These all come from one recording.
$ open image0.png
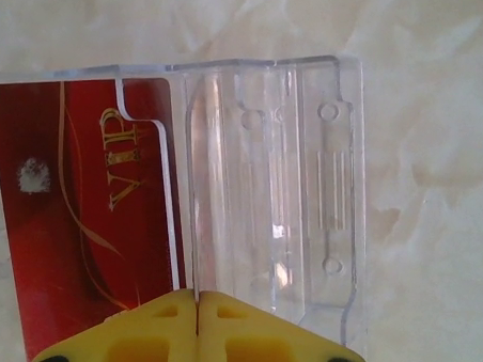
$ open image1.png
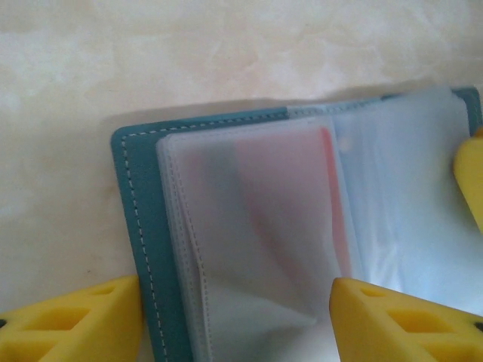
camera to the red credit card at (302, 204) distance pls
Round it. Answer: around 0.10 m
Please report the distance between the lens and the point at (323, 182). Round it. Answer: around 0.11 m
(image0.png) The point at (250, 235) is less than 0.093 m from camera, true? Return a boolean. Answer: false
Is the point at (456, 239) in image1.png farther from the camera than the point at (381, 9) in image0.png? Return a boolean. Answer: false
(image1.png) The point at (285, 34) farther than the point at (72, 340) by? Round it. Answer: around 0.05 m
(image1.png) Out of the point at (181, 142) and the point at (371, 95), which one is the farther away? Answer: the point at (371, 95)
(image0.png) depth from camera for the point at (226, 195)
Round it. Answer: around 0.18 m
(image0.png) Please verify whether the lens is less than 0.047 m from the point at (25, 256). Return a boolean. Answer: false
